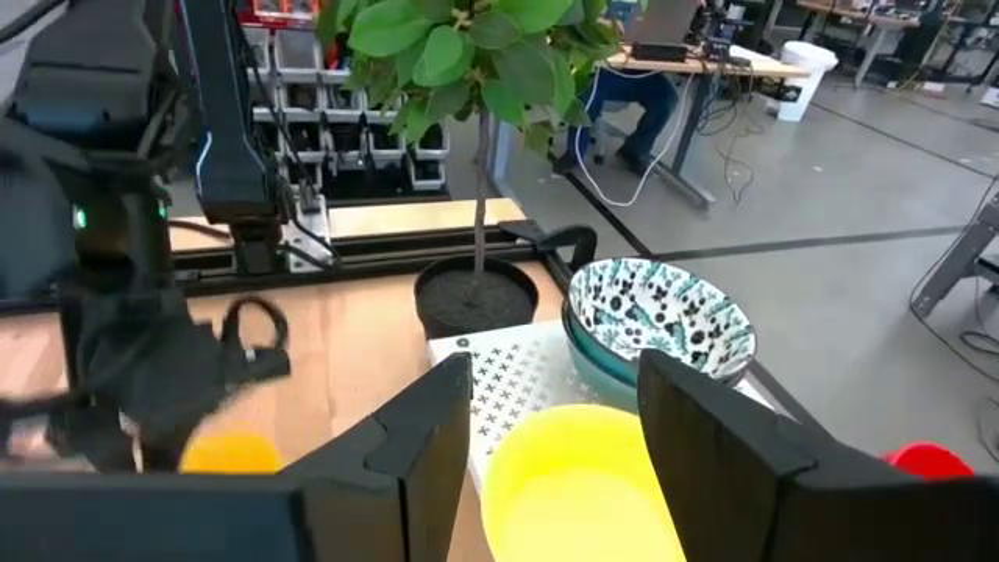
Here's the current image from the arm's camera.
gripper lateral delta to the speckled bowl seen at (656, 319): 4 in right.
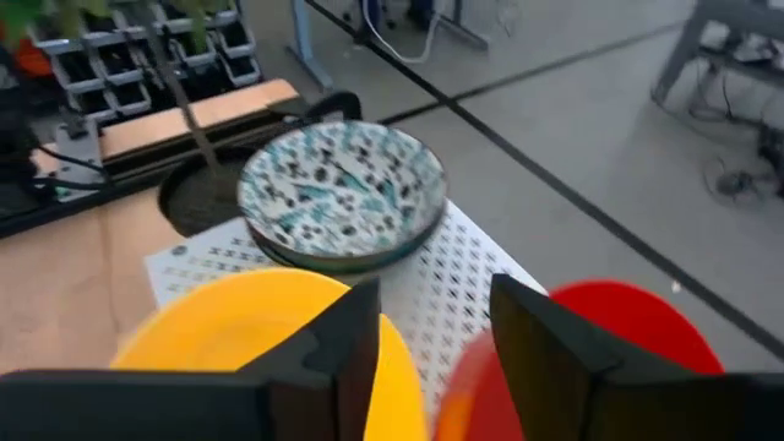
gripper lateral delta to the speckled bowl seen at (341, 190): 2 in left.
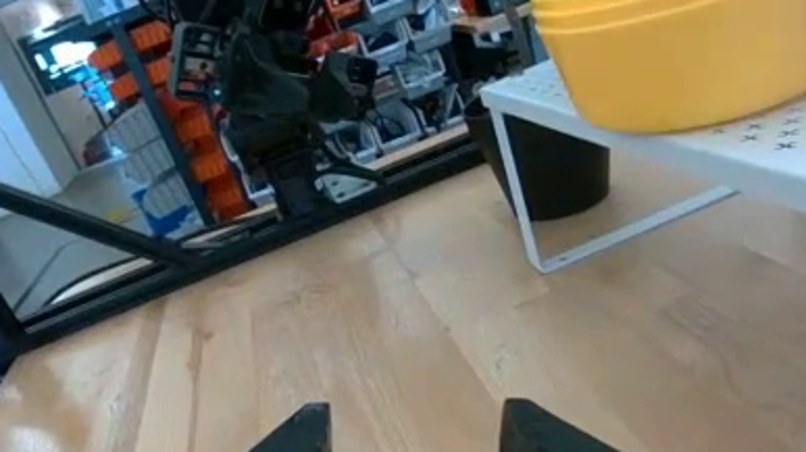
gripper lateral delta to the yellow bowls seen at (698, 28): 4 in right.
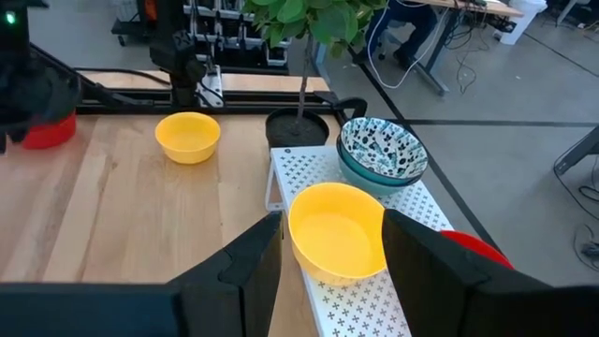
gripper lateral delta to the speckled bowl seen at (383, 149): 4 in right.
